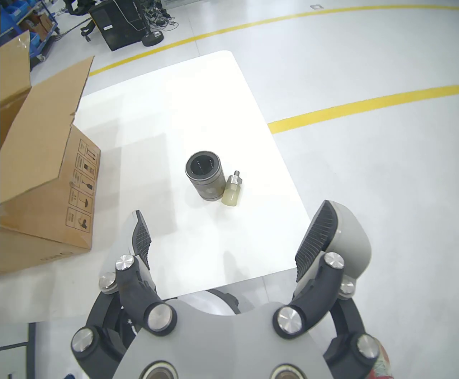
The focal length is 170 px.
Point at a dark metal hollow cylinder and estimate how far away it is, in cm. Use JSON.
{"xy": [203, 169], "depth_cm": 27.0}
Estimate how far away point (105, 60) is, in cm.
198.7
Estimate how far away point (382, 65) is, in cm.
129.3
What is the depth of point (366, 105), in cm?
114.9
